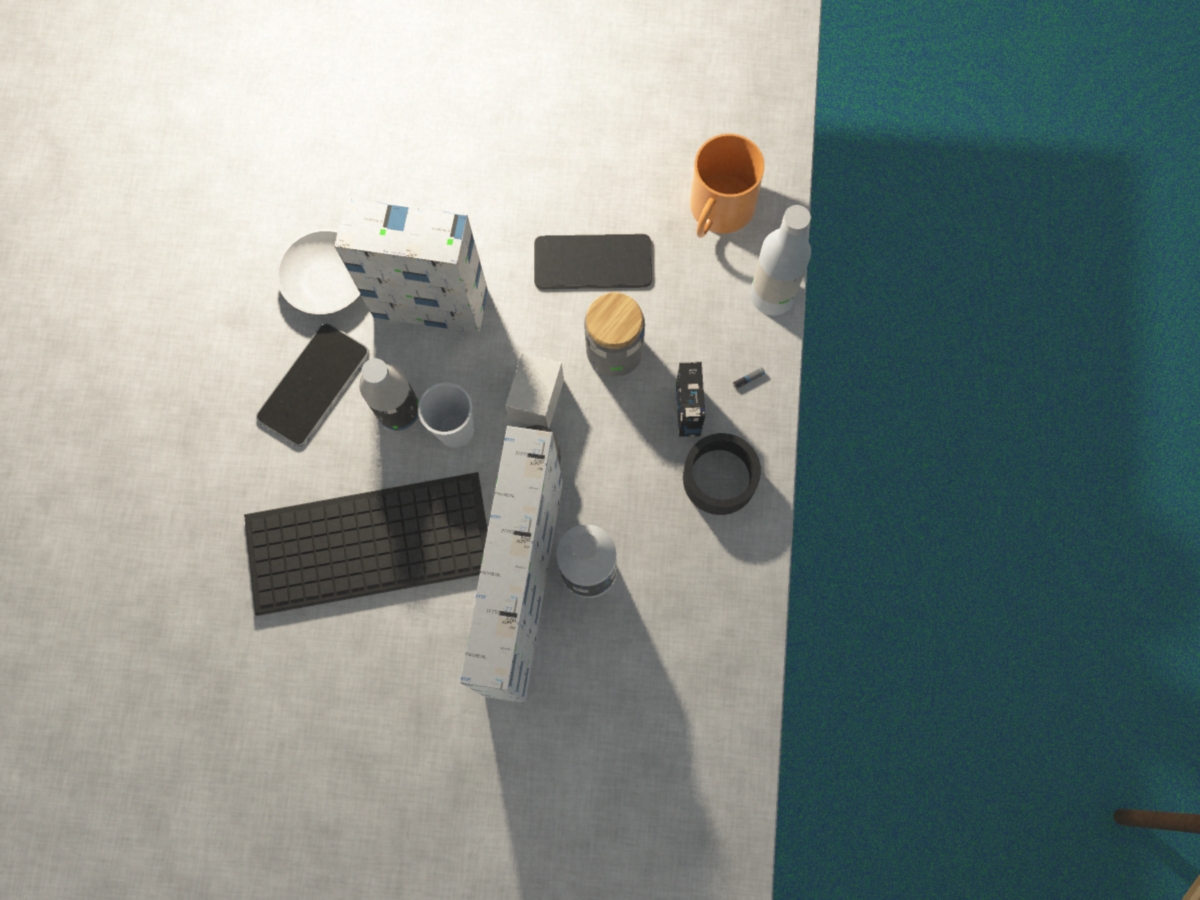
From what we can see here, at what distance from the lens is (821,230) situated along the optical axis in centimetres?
232.8

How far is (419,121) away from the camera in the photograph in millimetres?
1676

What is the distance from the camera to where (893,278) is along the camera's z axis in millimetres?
2299

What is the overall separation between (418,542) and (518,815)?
353 millimetres

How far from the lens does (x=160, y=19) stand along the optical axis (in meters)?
1.726

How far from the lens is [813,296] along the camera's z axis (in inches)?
90.25

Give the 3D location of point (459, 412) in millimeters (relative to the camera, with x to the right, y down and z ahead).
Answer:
(-182, -49, 1550)

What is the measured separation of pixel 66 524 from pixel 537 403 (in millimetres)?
625

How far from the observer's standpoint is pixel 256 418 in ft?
5.115

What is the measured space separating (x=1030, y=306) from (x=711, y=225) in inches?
37.34

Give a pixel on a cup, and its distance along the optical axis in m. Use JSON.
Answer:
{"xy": [447, 414], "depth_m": 1.552}

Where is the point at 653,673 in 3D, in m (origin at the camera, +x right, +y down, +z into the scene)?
(0.066, 0.275, 1.473)

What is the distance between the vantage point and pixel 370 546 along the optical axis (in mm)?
1503

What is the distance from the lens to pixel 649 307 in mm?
1598

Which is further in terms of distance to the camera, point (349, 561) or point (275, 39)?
point (275, 39)

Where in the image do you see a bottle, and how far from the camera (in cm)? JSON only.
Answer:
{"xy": [587, 561], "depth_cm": 135.9}

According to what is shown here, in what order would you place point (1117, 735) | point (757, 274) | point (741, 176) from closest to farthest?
1. point (757, 274)
2. point (741, 176)
3. point (1117, 735)

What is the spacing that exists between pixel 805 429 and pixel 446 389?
936 mm

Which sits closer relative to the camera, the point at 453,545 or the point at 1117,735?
the point at 453,545
